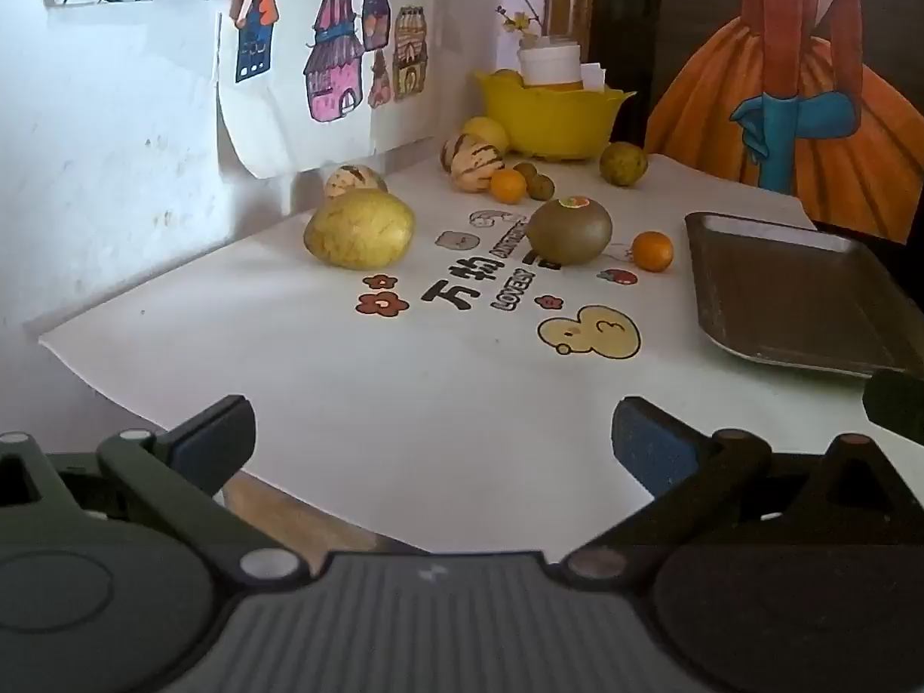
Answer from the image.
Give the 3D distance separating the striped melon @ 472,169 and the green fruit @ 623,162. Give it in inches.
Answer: 7.8 inches
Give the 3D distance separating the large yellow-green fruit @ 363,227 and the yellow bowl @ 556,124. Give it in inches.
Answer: 15.9 inches
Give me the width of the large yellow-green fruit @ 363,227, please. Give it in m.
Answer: 0.065 metres
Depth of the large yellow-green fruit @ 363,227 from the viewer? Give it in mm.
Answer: 348 millimetres
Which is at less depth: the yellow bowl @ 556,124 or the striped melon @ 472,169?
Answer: The striped melon
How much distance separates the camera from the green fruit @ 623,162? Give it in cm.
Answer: 61.6 centimetres
